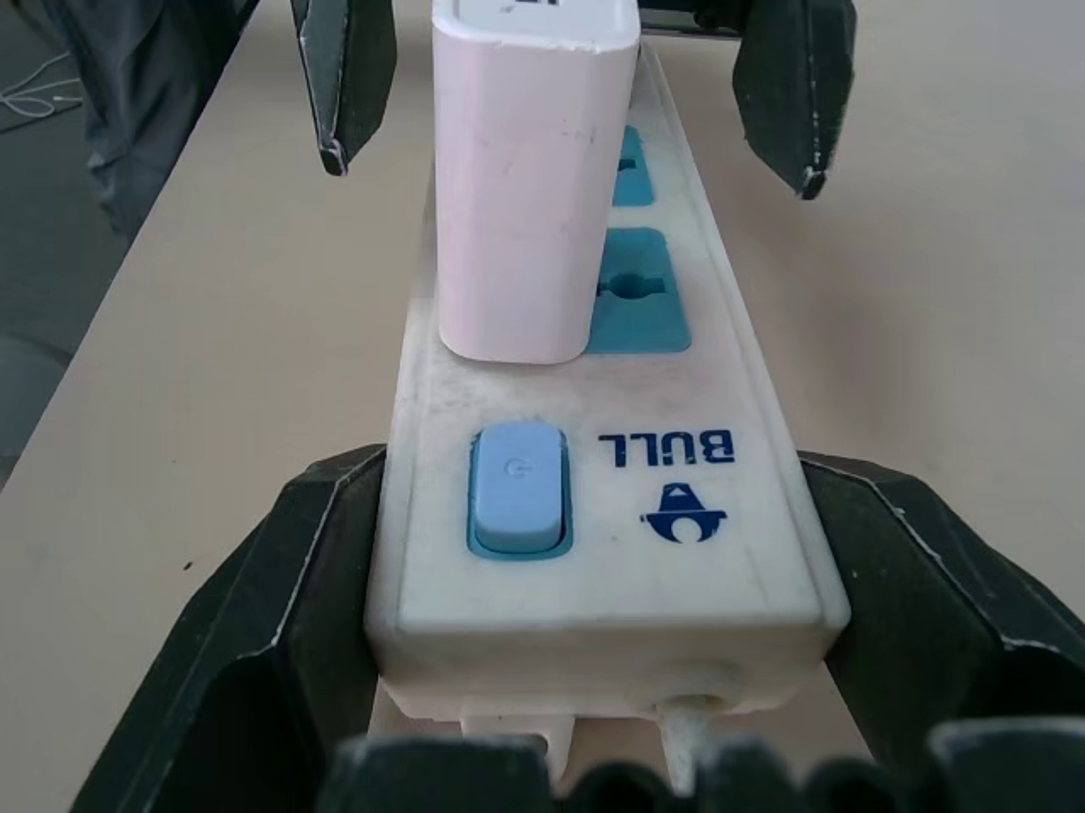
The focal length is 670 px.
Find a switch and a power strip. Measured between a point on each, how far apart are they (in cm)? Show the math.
Switch: pixel (517, 490), depth ≈ 8.1 cm
Power strip: pixel (687, 580), depth ≈ 7.7 cm
Offset across the image ≈ 2.2 cm
Depth offset = 8.1 − 7.7 = 0.4 cm
Total distance = √(offset across the image² + depth offset²) = √(2.2² + 0.4²) = 2.2 cm
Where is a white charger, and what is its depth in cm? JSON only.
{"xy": [533, 75], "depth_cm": 7.5}
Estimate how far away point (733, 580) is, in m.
0.077
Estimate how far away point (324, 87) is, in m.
0.098
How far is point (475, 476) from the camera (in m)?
0.083
